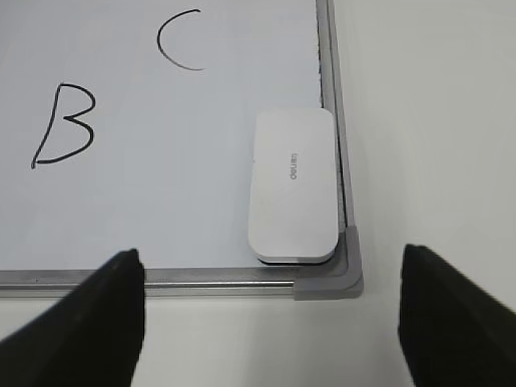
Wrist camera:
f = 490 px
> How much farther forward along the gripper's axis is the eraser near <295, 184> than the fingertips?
~0.209 metres
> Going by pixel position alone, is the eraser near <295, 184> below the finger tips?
no
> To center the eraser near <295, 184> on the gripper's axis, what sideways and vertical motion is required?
right: 0.021 metres, down: 0.073 metres
